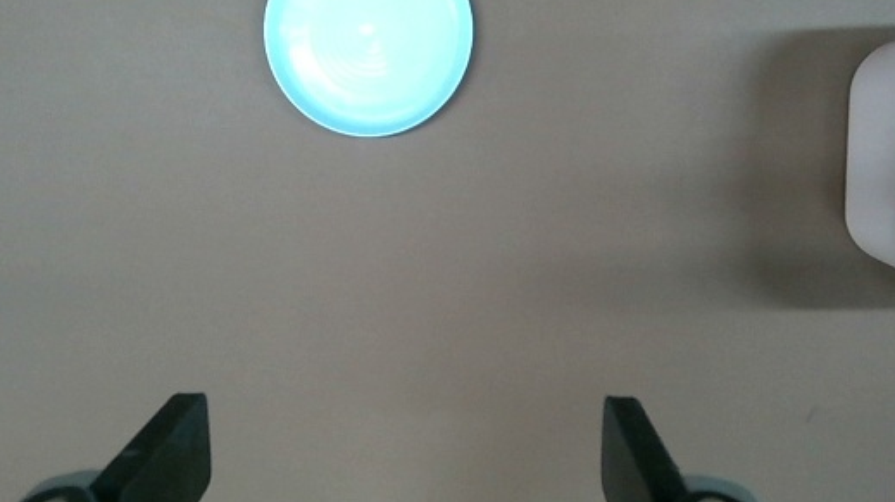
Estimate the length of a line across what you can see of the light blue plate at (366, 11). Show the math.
True size ≈ 18.3 cm
Opposite edges: (264, 30), (471, 30)
Size in pixels = 471 − 264 = 207 px
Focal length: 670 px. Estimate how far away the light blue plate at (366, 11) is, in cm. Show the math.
Depth = focal length × true size / size in pixels = 670 × 18.3 / 207 = 59.2 cm
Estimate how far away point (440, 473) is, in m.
0.649
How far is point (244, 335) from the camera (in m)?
0.639
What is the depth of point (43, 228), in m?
0.633
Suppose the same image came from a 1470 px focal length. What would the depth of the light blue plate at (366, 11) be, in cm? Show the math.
Depth = focal length × true size / size in pixels = 1470 × 18.3 / 207 = 130.0 cm
